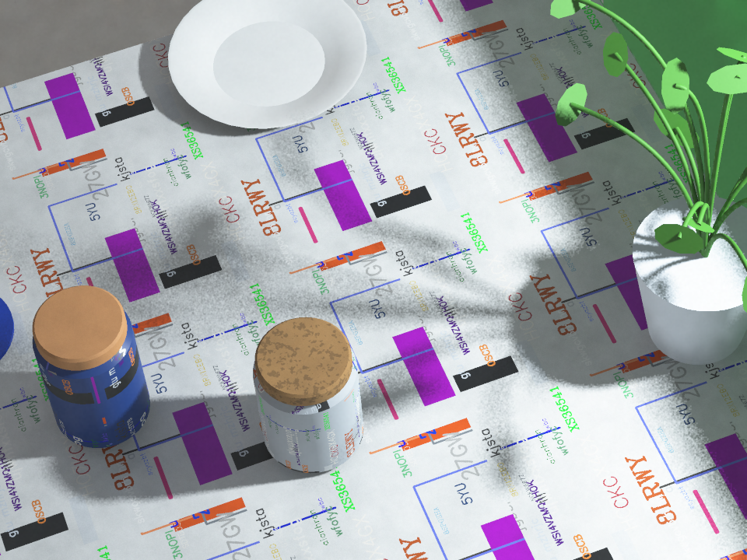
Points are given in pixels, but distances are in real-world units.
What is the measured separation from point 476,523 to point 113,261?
401 millimetres

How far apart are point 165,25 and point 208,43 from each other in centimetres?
96.2

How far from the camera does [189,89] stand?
1.982 metres

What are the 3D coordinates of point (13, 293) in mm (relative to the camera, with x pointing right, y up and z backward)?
(-305, -12, -1883)

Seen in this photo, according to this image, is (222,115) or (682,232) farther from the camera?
(222,115)

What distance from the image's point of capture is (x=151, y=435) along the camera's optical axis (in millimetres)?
1793

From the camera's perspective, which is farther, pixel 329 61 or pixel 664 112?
pixel 329 61

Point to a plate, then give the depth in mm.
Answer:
[266,59], 2015 mm

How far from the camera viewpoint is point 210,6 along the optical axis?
2038 mm

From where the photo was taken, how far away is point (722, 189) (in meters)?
2.094

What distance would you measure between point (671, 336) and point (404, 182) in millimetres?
294

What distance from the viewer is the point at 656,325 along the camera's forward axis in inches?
70.00

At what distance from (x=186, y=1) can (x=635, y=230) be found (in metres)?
1.248

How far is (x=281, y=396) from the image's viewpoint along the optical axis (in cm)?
167.9

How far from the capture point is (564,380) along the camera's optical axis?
1803 millimetres

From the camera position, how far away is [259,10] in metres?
2.043

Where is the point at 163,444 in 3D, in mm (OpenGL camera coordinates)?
(-169, -132, -1788)

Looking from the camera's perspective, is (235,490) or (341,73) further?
(341,73)
